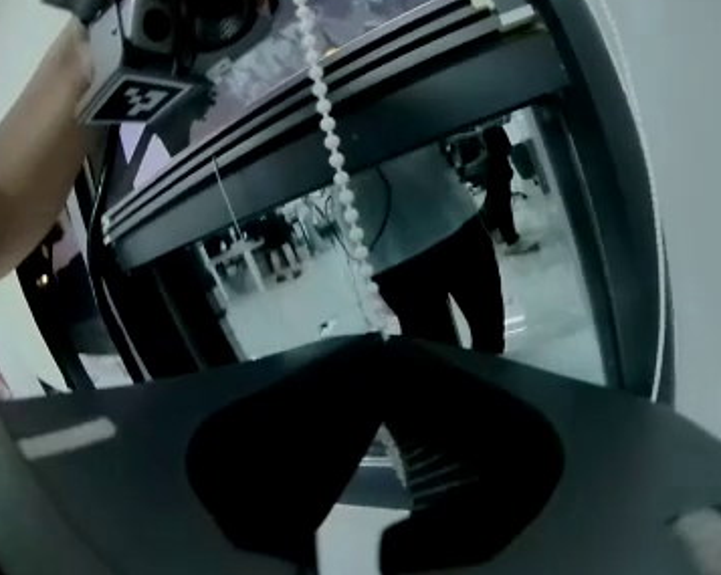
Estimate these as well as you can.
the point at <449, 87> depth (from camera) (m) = 0.24
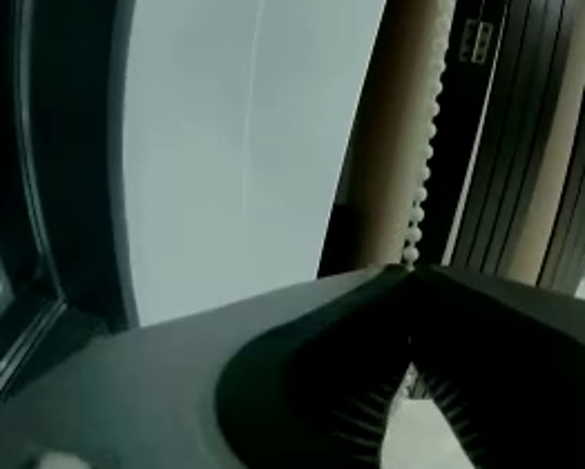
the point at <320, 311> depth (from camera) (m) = 0.09
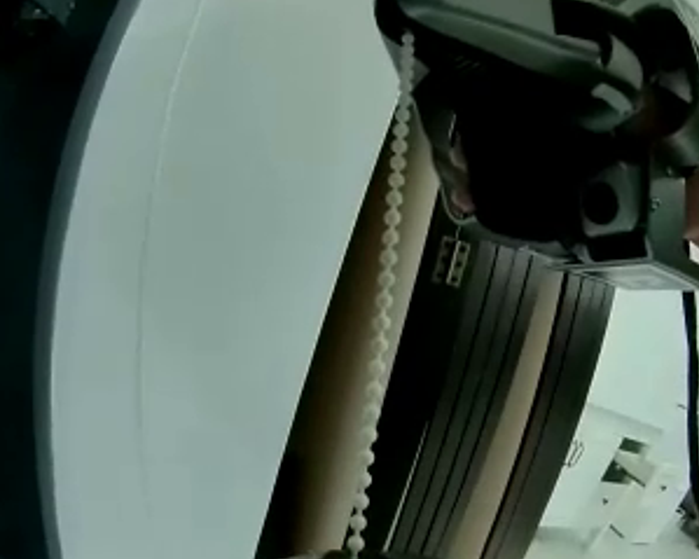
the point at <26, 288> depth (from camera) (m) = 0.24
